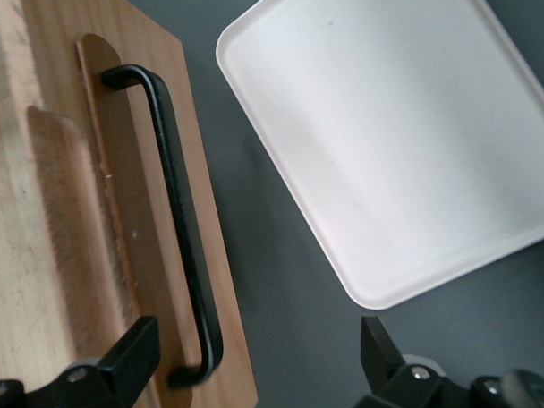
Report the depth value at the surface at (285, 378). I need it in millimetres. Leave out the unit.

441

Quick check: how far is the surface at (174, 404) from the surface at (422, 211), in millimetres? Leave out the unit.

312

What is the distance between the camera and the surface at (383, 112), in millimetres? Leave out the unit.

381

